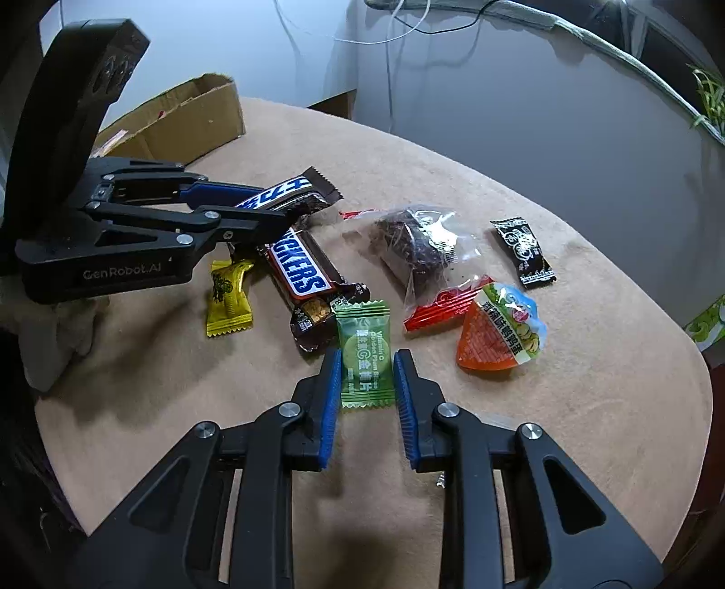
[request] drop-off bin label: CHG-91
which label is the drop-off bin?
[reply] CHG-91
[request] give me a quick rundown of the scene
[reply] Two black grippers with blue-lined jaws are working over a tan round-edged table. Several wrapped snacks are spread out, including Snickers bars, a yellow packet, a green packet and a clear bag with something dark inside. A cardboard box sits at the back left, with a pale grey surface behind the table.
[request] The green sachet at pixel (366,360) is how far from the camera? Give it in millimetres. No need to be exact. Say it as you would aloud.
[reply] One hundred sixteen millimetres.
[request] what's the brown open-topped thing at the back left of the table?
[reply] a cardboard box
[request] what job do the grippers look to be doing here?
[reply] picking up wrapped snacks
